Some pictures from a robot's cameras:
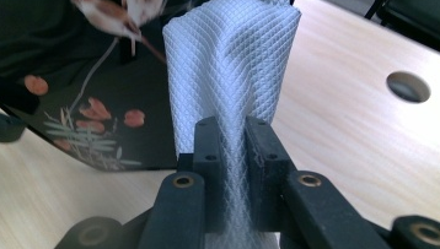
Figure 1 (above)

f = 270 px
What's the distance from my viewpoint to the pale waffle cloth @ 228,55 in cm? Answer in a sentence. I'd say 10.5 cm.
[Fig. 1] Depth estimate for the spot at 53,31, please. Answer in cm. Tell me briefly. About 14.5 cm.
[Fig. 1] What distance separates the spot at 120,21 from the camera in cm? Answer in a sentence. It's roughly 14.4 cm from the lens.
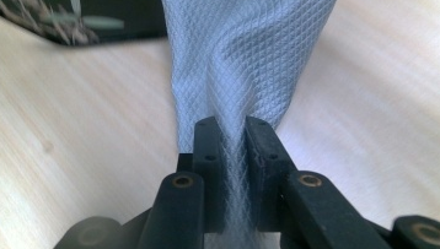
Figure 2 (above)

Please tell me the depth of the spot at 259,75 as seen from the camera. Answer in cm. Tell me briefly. Around 10.7 cm.
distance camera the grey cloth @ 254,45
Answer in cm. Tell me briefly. Somewhere near 10.2 cm.
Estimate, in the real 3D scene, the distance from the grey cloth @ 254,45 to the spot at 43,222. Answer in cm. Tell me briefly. Just about 12.8 cm.
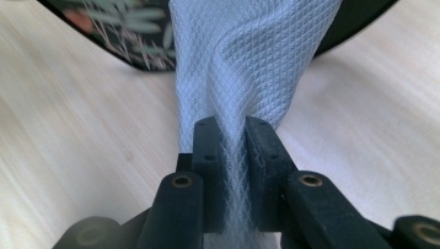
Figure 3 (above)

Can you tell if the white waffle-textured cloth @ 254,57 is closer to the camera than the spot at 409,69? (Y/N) Y
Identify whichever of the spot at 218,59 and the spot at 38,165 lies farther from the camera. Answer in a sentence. I think the spot at 38,165.
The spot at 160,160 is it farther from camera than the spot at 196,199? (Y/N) Y
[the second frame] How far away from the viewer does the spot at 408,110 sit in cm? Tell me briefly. Maybe 13.3 cm.
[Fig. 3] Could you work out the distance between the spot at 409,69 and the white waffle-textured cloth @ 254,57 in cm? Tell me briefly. 12.6 cm or so.
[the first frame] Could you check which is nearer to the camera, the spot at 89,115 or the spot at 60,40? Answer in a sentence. The spot at 60,40 is in front.
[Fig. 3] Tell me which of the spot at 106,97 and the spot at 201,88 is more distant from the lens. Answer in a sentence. The spot at 106,97 is farther.
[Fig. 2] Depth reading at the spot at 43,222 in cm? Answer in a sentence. It's roughly 12.5 cm from the lens.
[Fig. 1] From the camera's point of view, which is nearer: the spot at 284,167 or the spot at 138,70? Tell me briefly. The spot at 284,167, it seems.
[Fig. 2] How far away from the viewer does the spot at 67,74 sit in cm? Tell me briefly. 14.6 cm from the camera.
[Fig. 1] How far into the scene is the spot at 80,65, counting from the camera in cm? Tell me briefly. Close to 16.3 cm.
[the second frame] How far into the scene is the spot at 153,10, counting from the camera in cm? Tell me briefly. About 11.8 cm from the camera.
